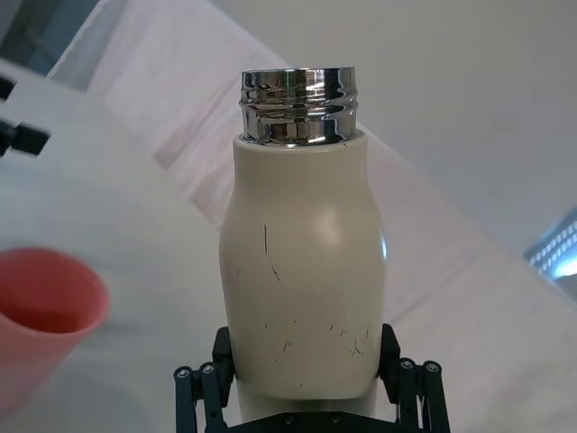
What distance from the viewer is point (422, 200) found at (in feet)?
1.887

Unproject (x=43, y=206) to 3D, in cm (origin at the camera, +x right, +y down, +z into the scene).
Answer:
(-26.8, -1.7, 38.0)

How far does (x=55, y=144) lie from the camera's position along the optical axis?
19.56 inches

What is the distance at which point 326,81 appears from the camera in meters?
0.110

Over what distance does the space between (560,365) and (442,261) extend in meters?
0.213

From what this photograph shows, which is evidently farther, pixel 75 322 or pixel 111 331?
pixel 111 331

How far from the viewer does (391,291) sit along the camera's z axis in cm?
57.9

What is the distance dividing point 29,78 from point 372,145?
0.608 metres

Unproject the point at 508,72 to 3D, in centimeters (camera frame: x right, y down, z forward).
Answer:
(42.4, -29.2, 68.7)

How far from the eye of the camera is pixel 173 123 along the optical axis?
767mm

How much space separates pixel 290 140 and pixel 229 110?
2.148 feet

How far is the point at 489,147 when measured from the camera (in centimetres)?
72.3

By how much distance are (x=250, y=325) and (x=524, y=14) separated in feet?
2.711

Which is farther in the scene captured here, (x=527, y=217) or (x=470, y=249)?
(x=527, y=217)

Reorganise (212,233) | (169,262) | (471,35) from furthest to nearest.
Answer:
(471,35) > (212,233) > (169,262)

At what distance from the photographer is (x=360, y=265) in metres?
0.126

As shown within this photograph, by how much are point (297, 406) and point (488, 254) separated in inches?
19.47

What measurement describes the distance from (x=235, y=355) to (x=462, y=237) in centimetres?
49.5

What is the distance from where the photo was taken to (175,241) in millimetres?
516

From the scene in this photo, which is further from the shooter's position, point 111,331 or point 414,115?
point 414,115

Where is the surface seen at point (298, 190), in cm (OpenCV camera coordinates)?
(0.2, -1.0, 11.5)

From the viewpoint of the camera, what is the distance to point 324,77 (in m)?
0.110

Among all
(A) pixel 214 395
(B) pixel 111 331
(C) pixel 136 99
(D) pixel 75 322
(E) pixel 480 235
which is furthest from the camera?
(C) pixel 136 99
